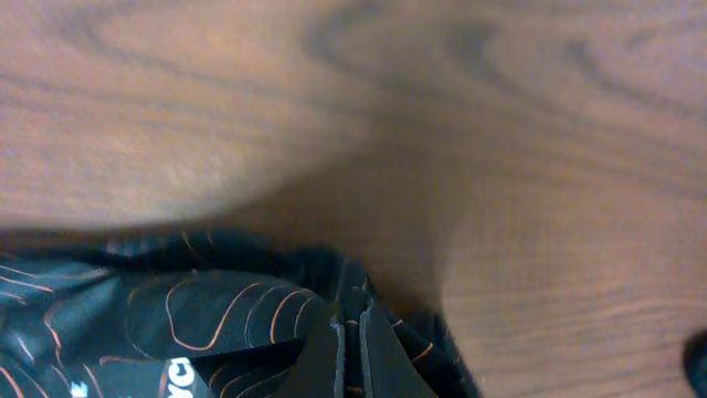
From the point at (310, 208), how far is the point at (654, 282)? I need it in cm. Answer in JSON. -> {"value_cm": 23.6}
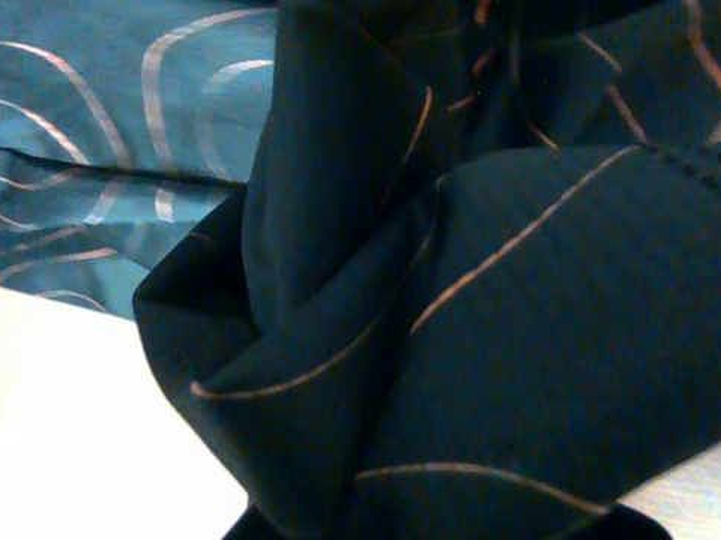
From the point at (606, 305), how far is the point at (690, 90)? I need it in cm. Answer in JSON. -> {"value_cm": 8.5}
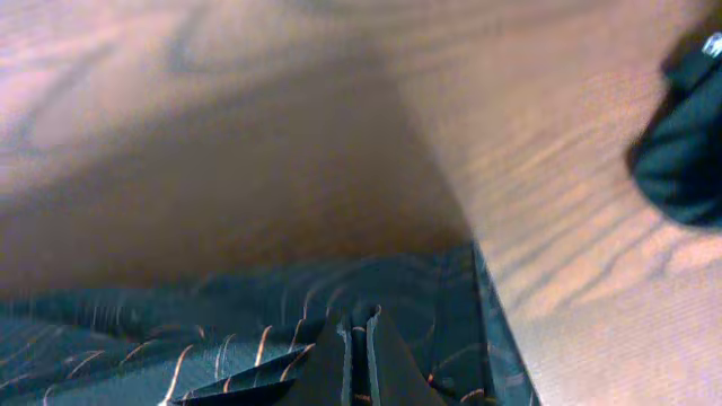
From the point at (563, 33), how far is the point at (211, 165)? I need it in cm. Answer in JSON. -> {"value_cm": 25.5}
